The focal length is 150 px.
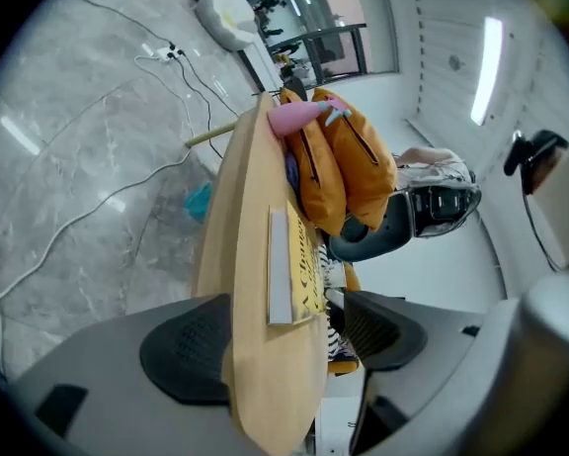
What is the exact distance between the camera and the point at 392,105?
6.591 feet

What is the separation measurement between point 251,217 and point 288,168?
10.29 inches

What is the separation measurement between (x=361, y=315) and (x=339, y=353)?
1.376 m

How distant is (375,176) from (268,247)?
0.966ft

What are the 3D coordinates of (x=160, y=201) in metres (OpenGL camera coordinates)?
(-0.453, 0.095, -0.455)

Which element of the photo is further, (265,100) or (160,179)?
(160,179)

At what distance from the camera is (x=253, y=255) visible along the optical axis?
157 millimetres

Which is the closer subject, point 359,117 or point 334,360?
point 359,117

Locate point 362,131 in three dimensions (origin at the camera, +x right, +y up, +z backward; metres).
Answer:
(0.221, 0.279, -0.351)

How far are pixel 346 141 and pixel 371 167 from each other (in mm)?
134

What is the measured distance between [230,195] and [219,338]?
0.158 m

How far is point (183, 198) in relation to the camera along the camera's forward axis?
554 mm

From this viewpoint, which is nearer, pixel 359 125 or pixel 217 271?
pixel 217 271

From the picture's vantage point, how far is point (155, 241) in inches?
16.34

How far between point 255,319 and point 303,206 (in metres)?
0.306

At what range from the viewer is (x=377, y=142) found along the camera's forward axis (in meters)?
0.326

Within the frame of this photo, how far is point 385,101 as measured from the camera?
1.996 m

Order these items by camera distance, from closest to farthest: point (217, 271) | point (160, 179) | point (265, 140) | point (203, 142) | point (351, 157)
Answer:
point (217, 271)
point (265, 140)
point (351, 157)
point (160, 179)
point (203, 142)

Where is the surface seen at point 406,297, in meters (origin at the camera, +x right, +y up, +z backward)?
(1.410, -0.820, -1.342)

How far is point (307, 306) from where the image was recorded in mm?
193

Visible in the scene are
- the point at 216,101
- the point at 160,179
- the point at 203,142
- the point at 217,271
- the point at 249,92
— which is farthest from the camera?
the point at 249,92

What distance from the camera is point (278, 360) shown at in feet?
0.468

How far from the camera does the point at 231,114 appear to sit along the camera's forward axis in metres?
1.049
